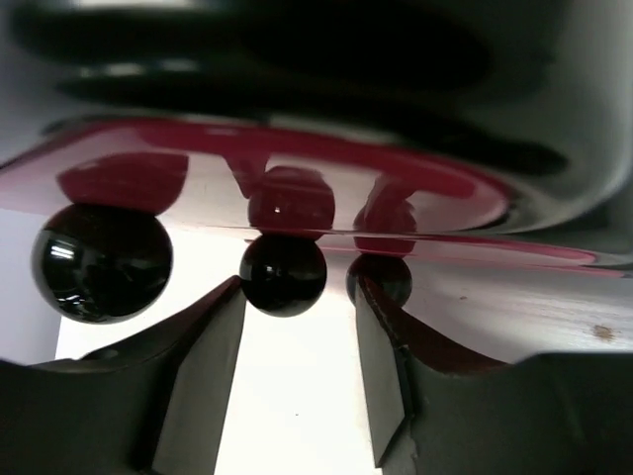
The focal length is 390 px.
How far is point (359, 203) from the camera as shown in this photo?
71mm

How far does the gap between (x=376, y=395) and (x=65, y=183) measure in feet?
0.27

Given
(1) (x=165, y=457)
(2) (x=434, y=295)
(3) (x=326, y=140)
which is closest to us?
(3) (x=326, y=140)

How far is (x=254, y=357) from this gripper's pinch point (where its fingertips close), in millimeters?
154

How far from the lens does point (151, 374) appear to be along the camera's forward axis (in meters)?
0.07

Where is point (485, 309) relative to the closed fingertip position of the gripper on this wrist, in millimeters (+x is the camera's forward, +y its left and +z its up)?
(28, -84, -14)

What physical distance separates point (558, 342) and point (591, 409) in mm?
148

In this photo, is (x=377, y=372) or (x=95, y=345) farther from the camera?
(x=95, y=345)

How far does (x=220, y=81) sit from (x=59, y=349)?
2.388 ft

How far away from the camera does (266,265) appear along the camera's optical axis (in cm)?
12.5

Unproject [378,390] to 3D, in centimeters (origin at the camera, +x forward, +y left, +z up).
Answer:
(9.7, -1.5, -3.7)

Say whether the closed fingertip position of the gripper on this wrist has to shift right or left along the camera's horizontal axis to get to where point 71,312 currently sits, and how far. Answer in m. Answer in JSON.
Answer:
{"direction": "left", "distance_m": 0.048}

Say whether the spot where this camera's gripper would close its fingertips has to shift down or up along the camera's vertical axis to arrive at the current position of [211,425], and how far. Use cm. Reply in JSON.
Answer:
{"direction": "down", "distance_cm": 3.1}

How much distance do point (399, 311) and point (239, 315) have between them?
0.06 meters

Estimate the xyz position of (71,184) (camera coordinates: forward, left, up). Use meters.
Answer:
(0.070, 0.045, 0.011)

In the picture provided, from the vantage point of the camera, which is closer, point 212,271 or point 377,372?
point 377,372

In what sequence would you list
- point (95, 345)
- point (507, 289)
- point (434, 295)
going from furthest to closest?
point (95, 345)
point (434, 295)
point (507, 289)

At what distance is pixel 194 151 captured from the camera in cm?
4.9

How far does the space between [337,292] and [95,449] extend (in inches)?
7.40

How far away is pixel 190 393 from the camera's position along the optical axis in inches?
3.33

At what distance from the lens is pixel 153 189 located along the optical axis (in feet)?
0.23

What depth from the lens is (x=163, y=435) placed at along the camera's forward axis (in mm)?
70

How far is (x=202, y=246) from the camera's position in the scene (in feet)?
1.16

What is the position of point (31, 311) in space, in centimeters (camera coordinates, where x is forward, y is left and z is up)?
(63.9, 47.7, -11.3)

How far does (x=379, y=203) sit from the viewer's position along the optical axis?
0.07m

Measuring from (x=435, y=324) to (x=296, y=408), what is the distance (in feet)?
0.37

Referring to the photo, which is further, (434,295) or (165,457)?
(434,295)
